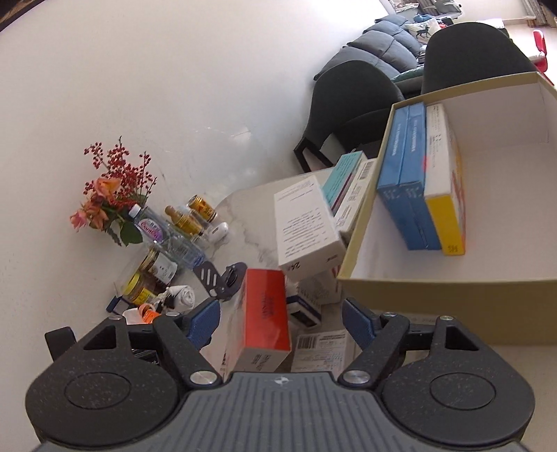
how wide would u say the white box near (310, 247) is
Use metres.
0.061 m
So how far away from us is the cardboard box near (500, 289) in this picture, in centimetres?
10.4 cm
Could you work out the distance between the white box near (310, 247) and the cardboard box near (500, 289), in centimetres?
16.3 cm
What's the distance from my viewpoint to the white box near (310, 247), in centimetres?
23.5 cm
